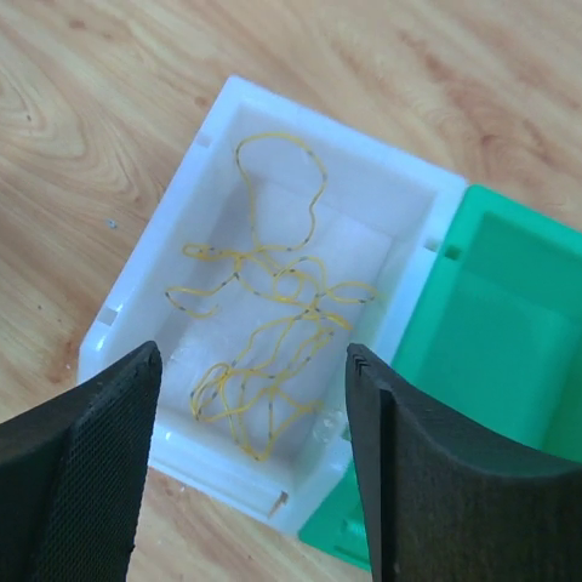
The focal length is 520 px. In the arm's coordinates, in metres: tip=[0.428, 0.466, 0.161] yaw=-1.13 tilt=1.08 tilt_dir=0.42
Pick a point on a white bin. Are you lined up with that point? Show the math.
White bin: at (392, 197)
Going straight down, the gripper lands at: (253, 379)
Gap right in the picture ≈ 0.068 m
Gap up in the picture ≈ 0.087 m
Picture right, in the arm's axes = (cos(yaw), sin(yaw)) = (cos(-1.13), sin(-1.13)) = (0.427, -0.904)
Picture up, in the arm's axes = (-sin(yaw), cos(yaw)) = (0.904, 0.427)
Move = gap right × picture right + gap up × picture up = 0.068 × (0.427, -0.904) + 0.087 × (0.904, 0.427) = (0.108, -0.024) m
Goal = tip + move = (0.428, 0.466) + (0.108, -0.024) = (0.536, 0.442) m
Distance to move = √(0.108² + (-0.024)²) = 0.111 m
Lined up (within 0.02 m)? 0.111 ≥ 0.02, so no
